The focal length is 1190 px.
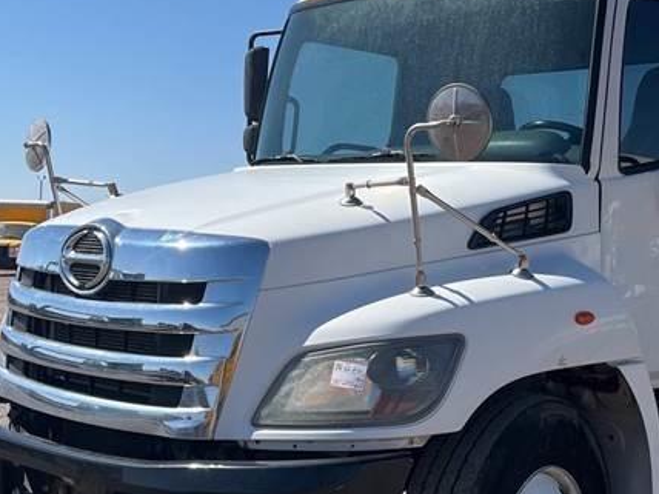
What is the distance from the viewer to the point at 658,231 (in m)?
4.71

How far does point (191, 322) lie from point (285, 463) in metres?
0.55

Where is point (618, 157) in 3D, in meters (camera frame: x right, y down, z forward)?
(1.11, -0.35, 4.53)

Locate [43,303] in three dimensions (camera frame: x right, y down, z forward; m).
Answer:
(-0.99, 0.20, 4.28)

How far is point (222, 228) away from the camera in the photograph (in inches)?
152

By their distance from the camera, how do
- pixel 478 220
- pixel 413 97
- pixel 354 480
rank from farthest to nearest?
1. pixel 413 97
2. pixel 478 220
3. pixel 354 480

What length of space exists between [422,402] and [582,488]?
857 mm

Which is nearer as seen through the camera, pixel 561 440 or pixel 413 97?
pixel 561 440

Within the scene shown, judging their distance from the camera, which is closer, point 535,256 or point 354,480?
point 354,480

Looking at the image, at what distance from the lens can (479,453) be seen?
3.59 metres

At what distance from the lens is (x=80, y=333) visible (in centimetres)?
410

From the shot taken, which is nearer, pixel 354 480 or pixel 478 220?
pixel 354 480

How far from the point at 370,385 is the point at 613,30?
6.23 feet

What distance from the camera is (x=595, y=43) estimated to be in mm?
4505

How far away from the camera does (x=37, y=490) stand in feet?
13.1

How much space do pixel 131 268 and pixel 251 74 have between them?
233cm

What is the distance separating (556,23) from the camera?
461 centimetres

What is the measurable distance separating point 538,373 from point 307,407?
2.65 feet

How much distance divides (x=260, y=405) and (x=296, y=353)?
0.19 m

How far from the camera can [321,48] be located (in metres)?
5.37

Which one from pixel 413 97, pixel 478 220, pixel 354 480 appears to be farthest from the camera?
pixel 413 97

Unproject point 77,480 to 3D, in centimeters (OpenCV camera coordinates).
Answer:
(-76, 71, 370)

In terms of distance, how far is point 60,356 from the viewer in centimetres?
412
